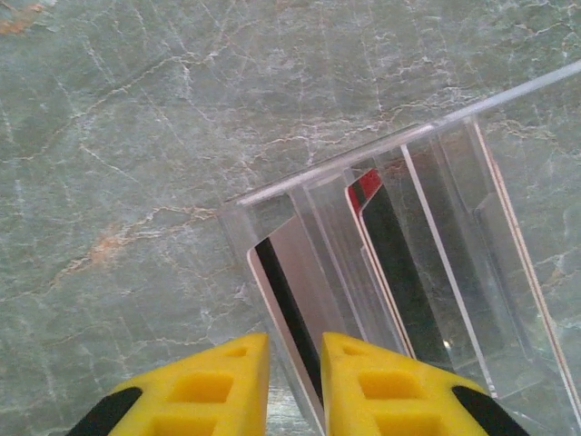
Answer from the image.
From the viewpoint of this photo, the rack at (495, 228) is 5.9 inches away.
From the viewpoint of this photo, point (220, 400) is 2.8 inches away.
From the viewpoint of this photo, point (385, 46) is 5.7 inches away.
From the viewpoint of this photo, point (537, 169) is 5.8 inches away.
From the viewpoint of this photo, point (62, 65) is 5.8 inches away.
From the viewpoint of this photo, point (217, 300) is 6.1 inches away.
